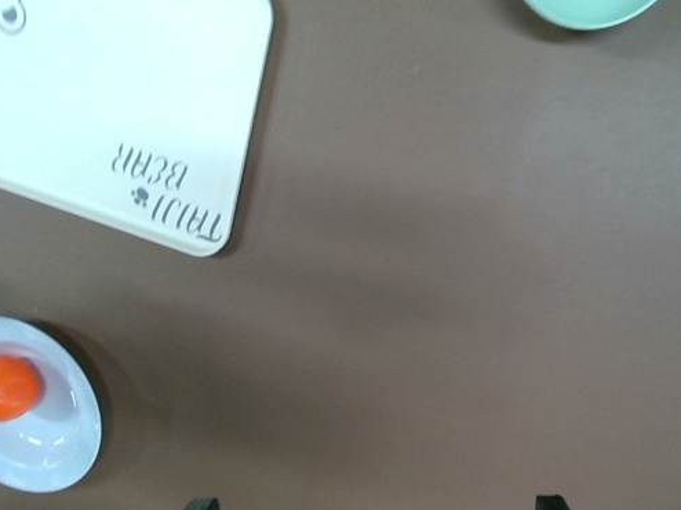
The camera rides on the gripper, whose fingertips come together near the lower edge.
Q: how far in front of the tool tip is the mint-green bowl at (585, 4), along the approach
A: roughly 0.297 metres
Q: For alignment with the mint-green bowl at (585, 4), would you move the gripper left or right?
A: right
